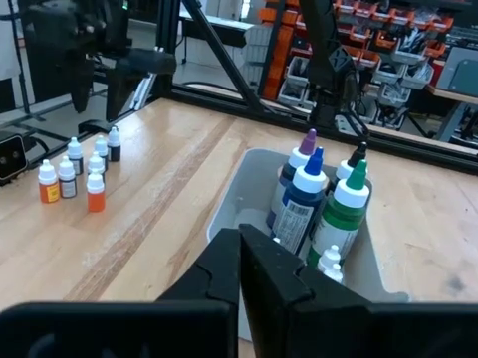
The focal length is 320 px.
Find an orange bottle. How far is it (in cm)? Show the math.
Pixel: (96, 187)
Edge pixels: (94, 169), (97, 211)
Apparent size = √((97 - 94)² + (211 - 169)²) = 42 px
True size ≈ 4.6 cm
Distance = focal length × true size / apparent size = 320 × 4.6 / 42 = 35.0 cm
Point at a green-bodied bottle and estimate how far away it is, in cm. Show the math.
Pixel: (346, 208)
Edge pixels: (327, 248), (366, 161)
Apparent size = √((366 - 327)² + (248 - 161)²) = 95 px
True size ≈ 8.8 cm
Distance = focal length × true size / apparent size = 320 × 8.8 / 95 = 29.6 cm
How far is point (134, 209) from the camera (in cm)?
37.0
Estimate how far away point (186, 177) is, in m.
0.449
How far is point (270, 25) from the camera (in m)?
2.405
